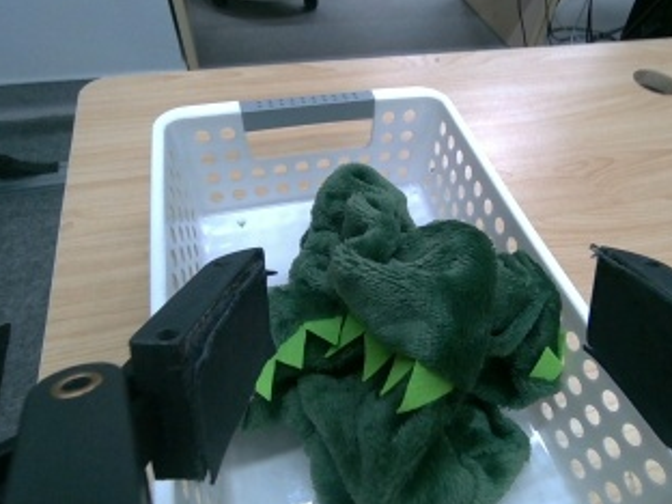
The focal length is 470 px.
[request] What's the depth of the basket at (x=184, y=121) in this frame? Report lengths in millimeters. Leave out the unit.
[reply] 263
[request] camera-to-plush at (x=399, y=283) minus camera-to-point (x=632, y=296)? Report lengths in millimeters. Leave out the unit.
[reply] 67
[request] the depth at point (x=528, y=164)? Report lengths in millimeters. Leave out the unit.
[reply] 363
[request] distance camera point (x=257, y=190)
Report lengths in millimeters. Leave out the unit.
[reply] 309
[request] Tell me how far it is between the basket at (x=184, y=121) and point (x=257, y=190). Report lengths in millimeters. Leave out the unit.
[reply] 64
